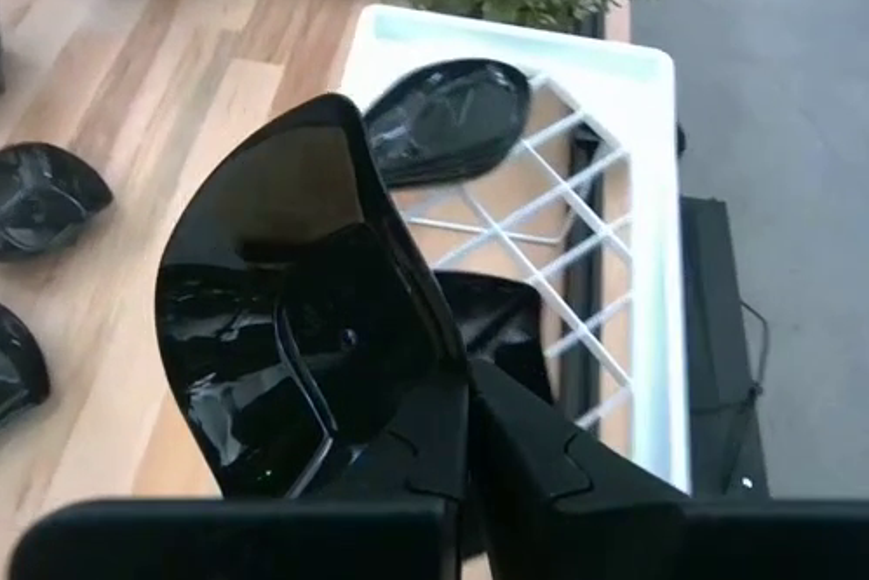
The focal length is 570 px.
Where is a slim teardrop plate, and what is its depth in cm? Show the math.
Pixel: (446, 117)
Edges: (439, 63), (462, 181)
Size in pixels = √((462 − 439)² + (181 − 63)²) = 120 px
Actual size ≈ 4.9 cm
Distance from the camera = focal length × actual size ÷ size in pixels = 570 × 4.9 ÷ 120 = 23.3 cm
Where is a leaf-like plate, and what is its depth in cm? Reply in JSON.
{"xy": [289, 300], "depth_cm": 13.1}
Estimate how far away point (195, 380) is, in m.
0.15
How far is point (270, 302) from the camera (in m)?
0.13
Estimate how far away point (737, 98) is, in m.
1.62
